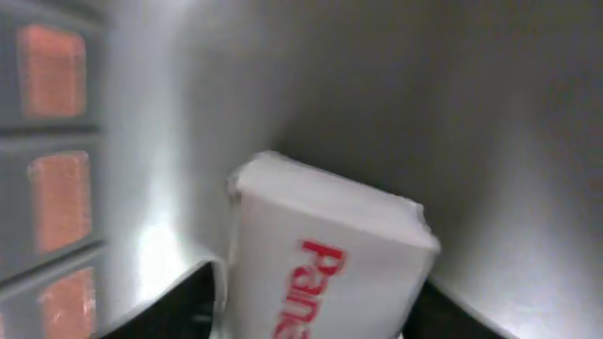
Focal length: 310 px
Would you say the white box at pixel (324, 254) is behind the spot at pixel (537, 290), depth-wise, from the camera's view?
no
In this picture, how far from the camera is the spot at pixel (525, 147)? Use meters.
From the viewpoint of this photo, the spot at pixel (525, 147) is 0.080 m away.
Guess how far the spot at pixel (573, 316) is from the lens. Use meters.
Along the camera's viewing axis, the spot at pixel (573, 316) is 0.088 m out.
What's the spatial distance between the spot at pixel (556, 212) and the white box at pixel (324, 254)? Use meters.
Straight-line distance, the spot at pixel (556, 212) to the white box at pixel (324, 254): 0.066 m.
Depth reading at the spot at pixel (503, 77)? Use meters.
The spot at pixel (503, 77) has a depth from the camera of 0.077 m.
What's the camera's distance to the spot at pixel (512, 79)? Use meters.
Looking through the camera, the spot at pixel (512, 79) is about 0.077 m away.
